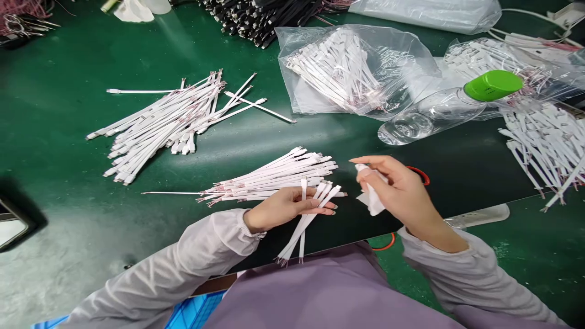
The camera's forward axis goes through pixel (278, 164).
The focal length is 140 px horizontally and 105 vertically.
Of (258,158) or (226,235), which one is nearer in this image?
(226,235)

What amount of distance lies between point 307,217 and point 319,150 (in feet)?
0.563

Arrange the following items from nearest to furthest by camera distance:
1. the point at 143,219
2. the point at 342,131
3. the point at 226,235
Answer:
the point at 226,235, the point at 143,219, the point at 342,131

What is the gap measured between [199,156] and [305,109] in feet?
0.852

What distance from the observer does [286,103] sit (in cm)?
33.5

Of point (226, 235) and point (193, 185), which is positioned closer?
point (226, 235)

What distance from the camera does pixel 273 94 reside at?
341 mm

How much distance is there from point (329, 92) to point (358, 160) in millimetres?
215

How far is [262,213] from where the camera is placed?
0.192 meters

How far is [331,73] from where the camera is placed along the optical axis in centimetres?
30.3

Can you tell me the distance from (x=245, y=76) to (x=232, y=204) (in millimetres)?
394

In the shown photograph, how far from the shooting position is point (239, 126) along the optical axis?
1.030 ft

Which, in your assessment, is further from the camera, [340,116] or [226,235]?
[340,116]

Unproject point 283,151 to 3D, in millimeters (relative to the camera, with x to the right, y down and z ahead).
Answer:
(11, -35, 298)

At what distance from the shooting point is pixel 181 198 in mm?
270

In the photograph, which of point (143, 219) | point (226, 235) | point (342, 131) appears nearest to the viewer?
point (226, 235)

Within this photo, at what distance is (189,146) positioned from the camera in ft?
0.960

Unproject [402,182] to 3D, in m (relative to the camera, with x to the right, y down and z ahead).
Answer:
(0.156, 0.030, 0.182)

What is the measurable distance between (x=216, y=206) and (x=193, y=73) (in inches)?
16.32

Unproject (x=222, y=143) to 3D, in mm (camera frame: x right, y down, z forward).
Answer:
(-116, -56, 301)

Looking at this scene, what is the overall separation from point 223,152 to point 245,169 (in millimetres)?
67

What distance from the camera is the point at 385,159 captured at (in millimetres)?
200

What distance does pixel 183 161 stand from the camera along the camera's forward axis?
290 millimetres
